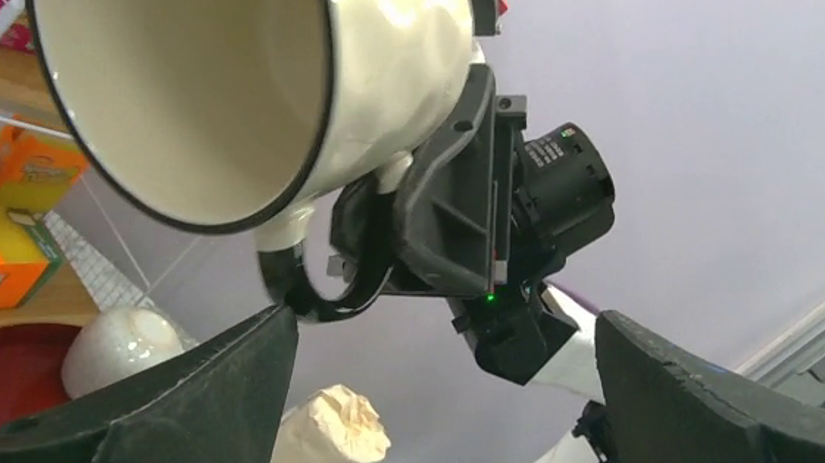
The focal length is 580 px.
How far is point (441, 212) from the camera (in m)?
0.213
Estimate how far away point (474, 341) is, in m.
0.359
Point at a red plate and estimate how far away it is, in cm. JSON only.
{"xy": [27, 353], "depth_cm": 52.8}
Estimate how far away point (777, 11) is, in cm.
70.5
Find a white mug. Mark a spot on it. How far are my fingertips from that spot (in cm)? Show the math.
Where the fingertips would meet: pixel (443, 319), depth ≈ 14.9 cm
White mug: pixel (252, 52), depth ≈ 15.7 cm
Forward = object depth - fingertip depth = 15.7 - 14.9 = 0.8 cm
Right of the fingertips ≈ -5.2 cm
Down from the fingertips ≈ -7.2 cm
Total distance = √(forward² + right² + down²) = √(0.8² + (-5.2)² + (-7.2)²) = 8.9 cm
